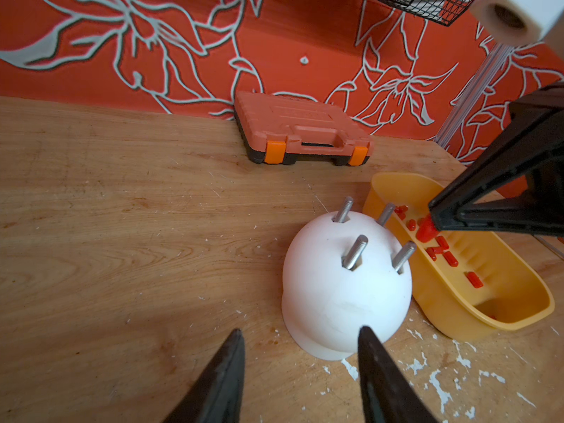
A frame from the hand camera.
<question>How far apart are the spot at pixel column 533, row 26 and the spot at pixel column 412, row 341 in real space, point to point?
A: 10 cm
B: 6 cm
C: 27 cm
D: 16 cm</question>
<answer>C</answer>
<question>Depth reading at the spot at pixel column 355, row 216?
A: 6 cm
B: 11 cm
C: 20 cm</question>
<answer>C</answer>
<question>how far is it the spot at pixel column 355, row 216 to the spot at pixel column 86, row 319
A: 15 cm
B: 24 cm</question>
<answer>B</answer>
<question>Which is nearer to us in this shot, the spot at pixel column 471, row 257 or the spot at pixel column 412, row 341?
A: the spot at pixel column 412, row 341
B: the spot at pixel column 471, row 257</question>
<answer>A</answer>
